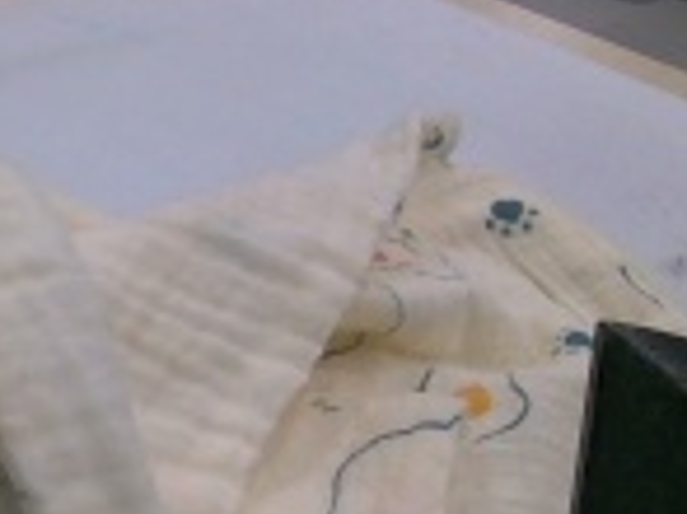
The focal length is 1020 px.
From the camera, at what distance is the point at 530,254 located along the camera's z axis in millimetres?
335

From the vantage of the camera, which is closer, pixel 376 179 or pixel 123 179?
pixel 376 179

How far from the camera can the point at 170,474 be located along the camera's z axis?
19.5cm

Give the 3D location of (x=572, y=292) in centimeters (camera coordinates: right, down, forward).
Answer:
(6.8, 1.2, 32.8)

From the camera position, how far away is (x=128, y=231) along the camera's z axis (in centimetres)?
22.4

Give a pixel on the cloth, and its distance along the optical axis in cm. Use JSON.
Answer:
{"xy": [273, 362], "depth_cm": 22.0}

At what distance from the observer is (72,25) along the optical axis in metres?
0.426

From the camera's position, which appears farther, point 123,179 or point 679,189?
point 679,189

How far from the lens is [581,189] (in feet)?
1.311

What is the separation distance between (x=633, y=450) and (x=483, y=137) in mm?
327

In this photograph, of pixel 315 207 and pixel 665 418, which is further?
pixel 315 207

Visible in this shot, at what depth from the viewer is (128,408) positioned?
169 mm

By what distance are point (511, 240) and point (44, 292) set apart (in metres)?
0.198

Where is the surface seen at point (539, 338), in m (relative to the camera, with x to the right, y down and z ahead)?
(0.054, 0.024, 0.299)

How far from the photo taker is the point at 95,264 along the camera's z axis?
213 millimetres

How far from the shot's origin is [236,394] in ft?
0.696

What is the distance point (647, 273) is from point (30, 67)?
9.15 inches

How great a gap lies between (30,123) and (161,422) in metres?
0.179
